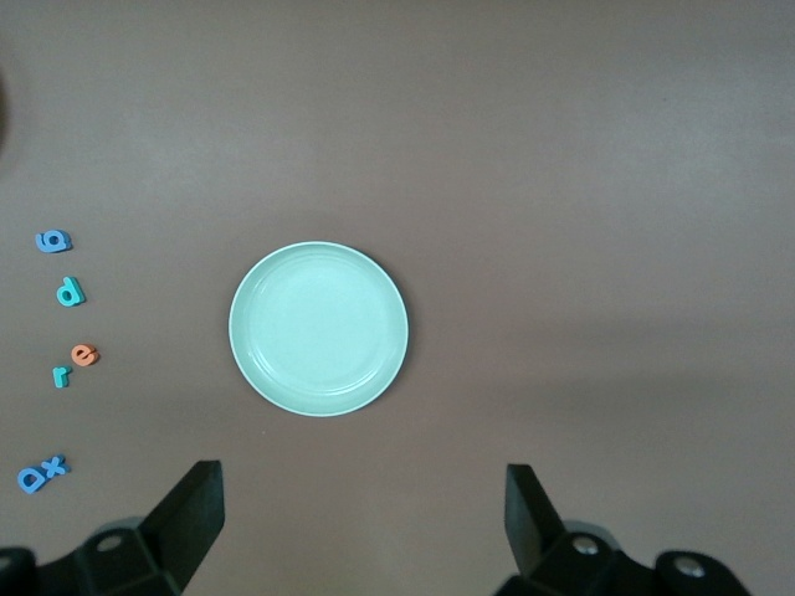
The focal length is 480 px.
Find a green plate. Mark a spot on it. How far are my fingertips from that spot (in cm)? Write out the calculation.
Where the fingertips would meet: at (368, 474), depth ~ 16.4 cm
Green plate: at (319, 328), depth ~ 55.2 cm
Forward = object depth - fingertip depth = 55.2 - 16.4 = 38.8 cm
Right of the fingertips ~ -8.2 cm
Down from the fingertips ~ -2.7 cm
Distance = sqrt(forward**2 + right**2 + down**2) = sqrt(38.8**2 + (-8.2)**2 + (-2.7)**2) = 39.7 cm
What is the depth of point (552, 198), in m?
0.53
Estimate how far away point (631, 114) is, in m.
0.51
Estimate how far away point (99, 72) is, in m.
0.52
